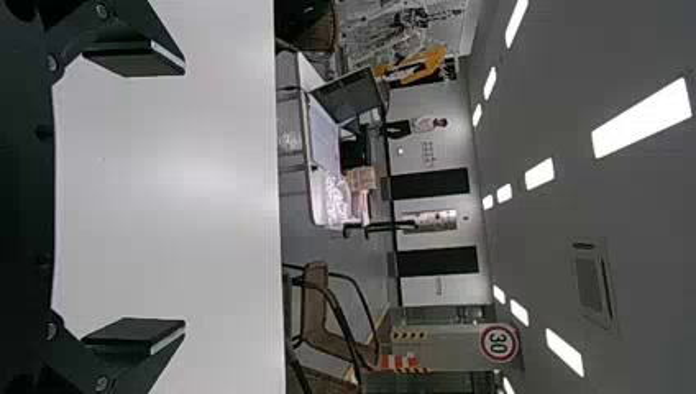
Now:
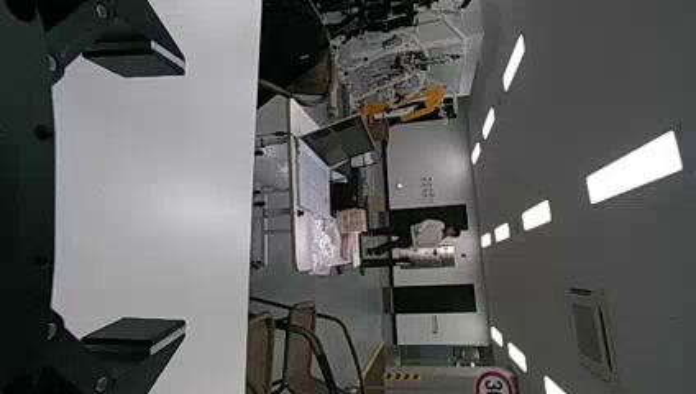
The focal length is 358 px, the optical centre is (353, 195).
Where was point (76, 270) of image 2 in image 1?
[134, 189]
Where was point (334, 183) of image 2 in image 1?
[342, 140]
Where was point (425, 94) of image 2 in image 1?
[425, 54]
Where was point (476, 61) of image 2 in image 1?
[477, 16]
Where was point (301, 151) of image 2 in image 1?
[311, 106]
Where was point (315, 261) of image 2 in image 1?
[331, 216]
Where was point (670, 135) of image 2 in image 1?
[681, 82]
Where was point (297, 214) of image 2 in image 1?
[311, 168]
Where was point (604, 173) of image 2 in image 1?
[611, 125]
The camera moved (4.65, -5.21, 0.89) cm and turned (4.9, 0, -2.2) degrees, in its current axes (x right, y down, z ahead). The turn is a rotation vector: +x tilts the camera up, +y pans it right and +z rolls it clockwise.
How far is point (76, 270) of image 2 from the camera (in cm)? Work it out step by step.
In image 1: (134, 189)
Lens distortion: small
Corrected for the turn = (134, 189) rotated by (-4.9, 0, 2.2) degrees = (134, 211)
Parallax in y = 211 - 270 = -59 px
Pixels from centre = 211 - 195 = 16 px
Depth = (focal length * move down - pixels from centre * move ahead) / parallax = (358 * (-5.21) - 16 * 0.89) / (-59) = (-1865.18 - 14.24) / (-59) = -1879.42 / (-59) = 31.9 cm
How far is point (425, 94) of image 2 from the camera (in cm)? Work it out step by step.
In image 1: (425, 54)
Lens distortion: small
Corrected for the turn = (425, 54) rotated by (-4.9, 0, 2.2) degrees = (428, 91)
Parallax in x = 428 - 425 = 3 px, too small to triangulate
Estimated depth: about 631.1 cm
